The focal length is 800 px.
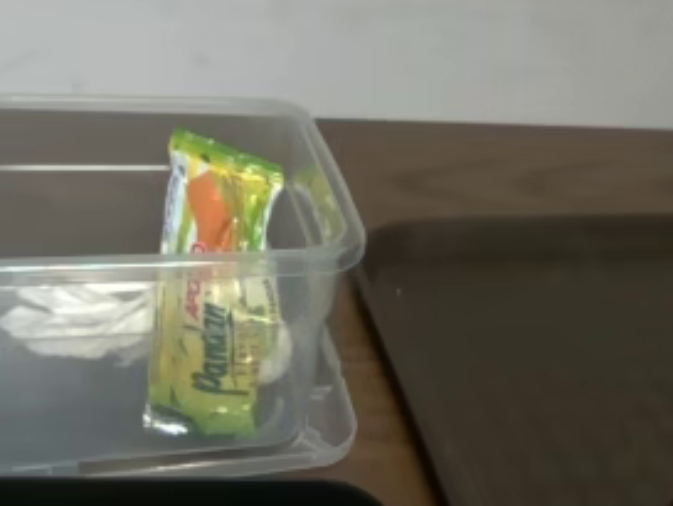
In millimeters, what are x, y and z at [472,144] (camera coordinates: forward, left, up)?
(605, -101, 81)

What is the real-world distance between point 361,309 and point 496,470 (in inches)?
4.52

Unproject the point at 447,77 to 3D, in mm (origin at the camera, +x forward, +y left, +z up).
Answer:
(618, -84, 134)

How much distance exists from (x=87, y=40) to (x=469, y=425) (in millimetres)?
389

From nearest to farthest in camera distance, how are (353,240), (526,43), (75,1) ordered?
(353,240)
(75,1)
(526,43)

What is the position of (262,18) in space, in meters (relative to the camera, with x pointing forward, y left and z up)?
(0.572, 0.053, 0.168)

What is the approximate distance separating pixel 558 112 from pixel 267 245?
37.3cm

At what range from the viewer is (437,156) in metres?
0.578

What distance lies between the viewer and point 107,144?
1.165 feet

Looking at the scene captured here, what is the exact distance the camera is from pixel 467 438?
0.338 meters

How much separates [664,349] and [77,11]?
430 mm

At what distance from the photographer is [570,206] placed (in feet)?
1.755

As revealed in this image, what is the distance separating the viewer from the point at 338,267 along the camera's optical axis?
27.7 centimetres

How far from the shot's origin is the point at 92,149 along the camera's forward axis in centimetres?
35.5

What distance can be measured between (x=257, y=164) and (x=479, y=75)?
1.014 ft

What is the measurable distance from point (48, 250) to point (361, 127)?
11.73 inches

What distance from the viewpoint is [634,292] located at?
1.466 feet

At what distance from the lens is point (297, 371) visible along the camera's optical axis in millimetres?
302

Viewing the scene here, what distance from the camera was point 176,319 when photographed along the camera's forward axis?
27.3 centimetres

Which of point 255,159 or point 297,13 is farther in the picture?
point 297,13

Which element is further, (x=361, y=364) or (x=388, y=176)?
(x=388, y=176)

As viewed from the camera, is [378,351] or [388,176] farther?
[388,176]

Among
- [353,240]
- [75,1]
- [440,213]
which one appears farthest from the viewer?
[75,1]
